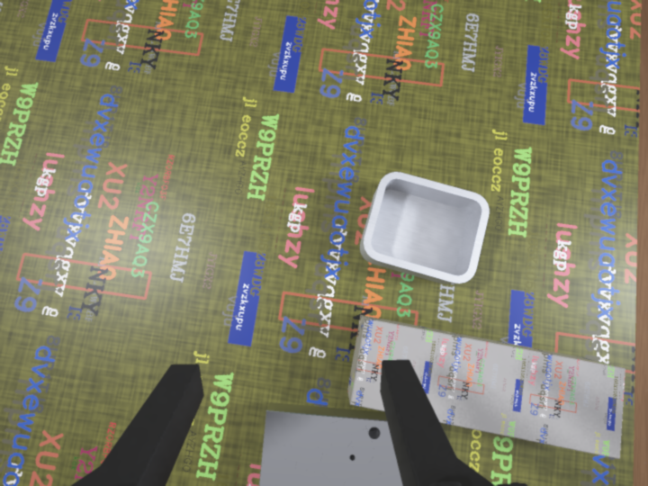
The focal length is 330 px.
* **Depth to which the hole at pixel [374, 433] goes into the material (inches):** 0.6 inches
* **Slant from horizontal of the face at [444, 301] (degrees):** 0°
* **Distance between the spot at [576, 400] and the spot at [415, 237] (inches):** 7.3 inches
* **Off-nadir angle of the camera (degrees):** 8°
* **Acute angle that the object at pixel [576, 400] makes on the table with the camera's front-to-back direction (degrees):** 75°
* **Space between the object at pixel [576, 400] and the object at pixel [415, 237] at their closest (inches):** 1.7 inches
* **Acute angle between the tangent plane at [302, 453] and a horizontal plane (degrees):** 0°
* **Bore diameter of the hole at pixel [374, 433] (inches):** 0.4 inches
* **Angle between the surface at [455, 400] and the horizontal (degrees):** 0°
